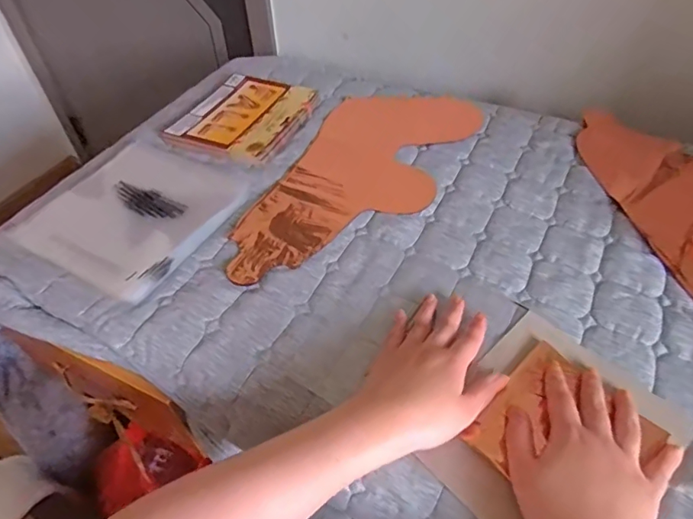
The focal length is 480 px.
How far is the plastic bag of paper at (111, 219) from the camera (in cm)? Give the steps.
Opposite edges: (9, 237), (247, 184)
True size ~ 30.1 cm
Apparent size = sqrt((247 - 9)**2 + (237 - 184)**2) = 244 px
Distance from the camera = focal length * true size / apparent size = 480 * 30.1 / 244 = 59.2 cm
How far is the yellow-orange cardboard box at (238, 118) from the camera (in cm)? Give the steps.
Opposite edges: (161, 136), (317, 95)
True size ~ 24.9 cm
Apparent size = sqrt((317 - 161)**2 + (136 - 95)**2) = 161 px
Distance from the camera = focal length * true size / apparent size = 480 * 24.9 / 161 = 74.2 cm
